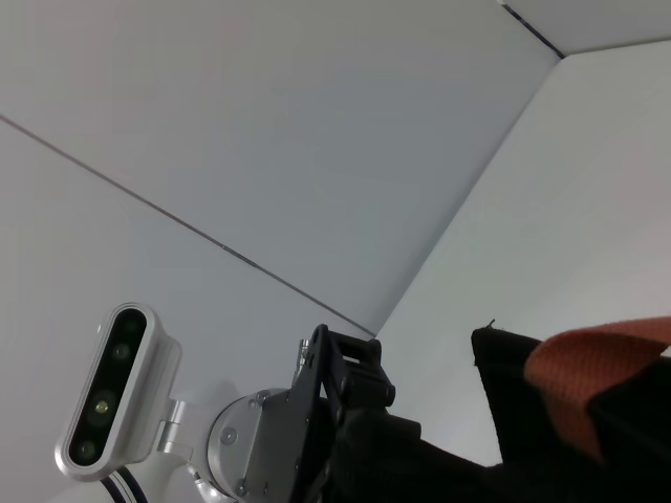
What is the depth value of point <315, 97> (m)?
0.693 m.
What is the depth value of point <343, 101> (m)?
0.702 m.
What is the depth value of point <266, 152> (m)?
0.694 m.
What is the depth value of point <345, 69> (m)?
0.694 m.
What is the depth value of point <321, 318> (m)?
0.757 m.
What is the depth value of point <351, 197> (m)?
0.731 m.
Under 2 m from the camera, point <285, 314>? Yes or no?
Yes.
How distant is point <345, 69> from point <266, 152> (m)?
0.124 m.
